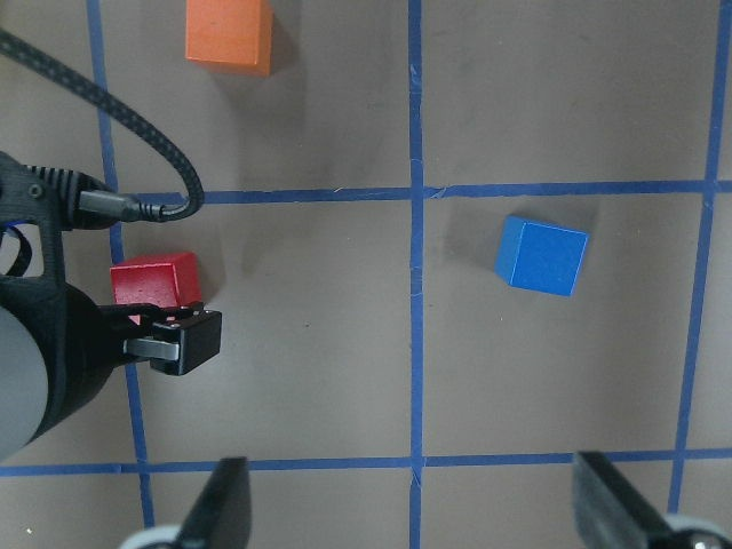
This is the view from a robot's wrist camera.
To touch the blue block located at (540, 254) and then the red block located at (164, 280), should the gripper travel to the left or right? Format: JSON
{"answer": "left"}

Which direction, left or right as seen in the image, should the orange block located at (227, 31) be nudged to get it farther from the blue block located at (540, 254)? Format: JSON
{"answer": "left"}

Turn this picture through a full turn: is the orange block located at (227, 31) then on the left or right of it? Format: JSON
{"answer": "left"}

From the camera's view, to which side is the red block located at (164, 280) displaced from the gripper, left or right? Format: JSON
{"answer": "left"}

